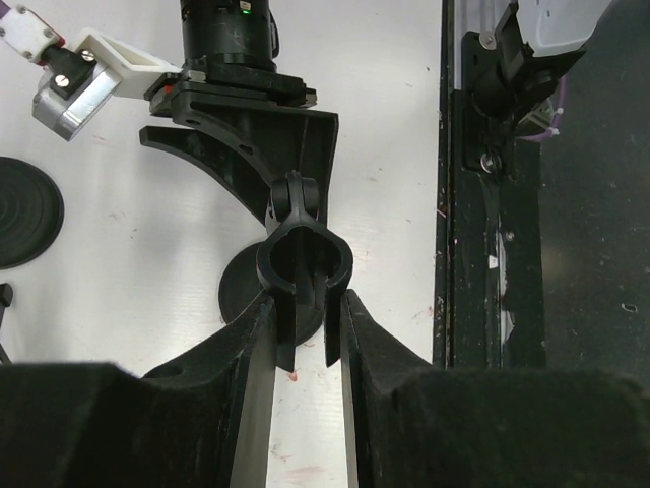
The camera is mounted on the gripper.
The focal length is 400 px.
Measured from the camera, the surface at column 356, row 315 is 0.112 m away.
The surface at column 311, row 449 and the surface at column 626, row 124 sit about 0.626 m from each other.
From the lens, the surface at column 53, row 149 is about 0.401 m away.
